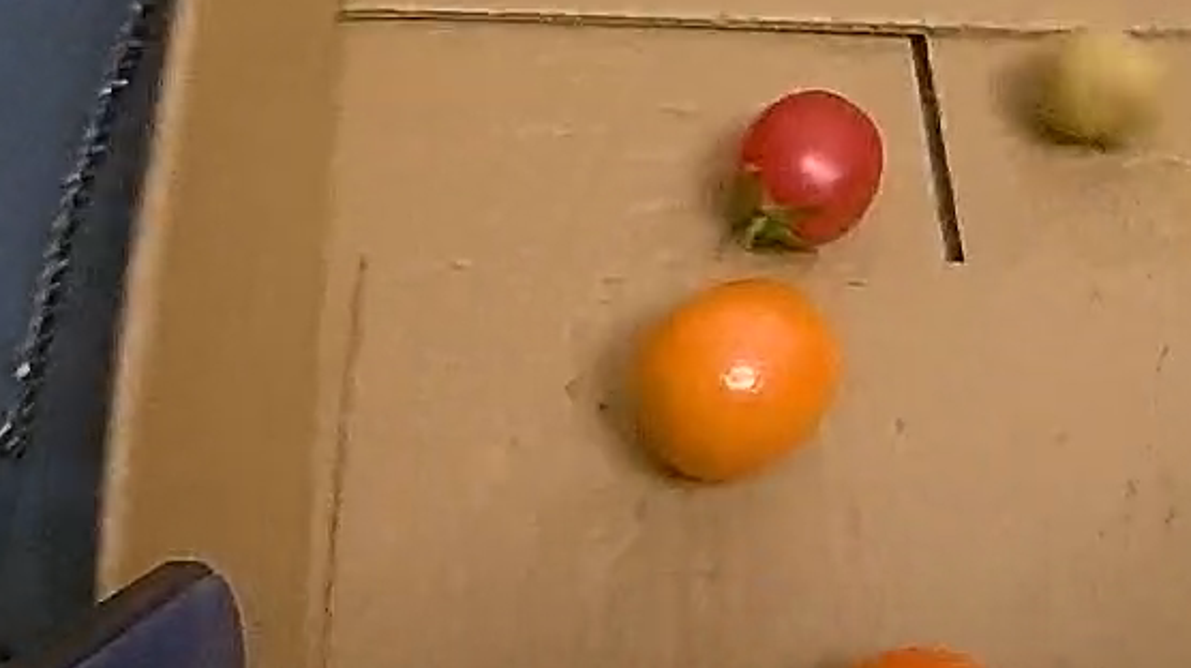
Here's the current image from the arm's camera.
If a crop mistakenly cut the pale yellow fruit at (1099, 86) out of the photo, which half was kept, left or right?
A) right
B) left
-> B
Would the pale yellow fruit at (1099, 86) mostly fit inside a crop of the image's right half?
A) yes
B) no
-> A
Should someone behind the camera, looking the same way, grab the red tomato at (810, 165) with their right or left hand to avoid reaching across their body?
A) left
B) right
-> B
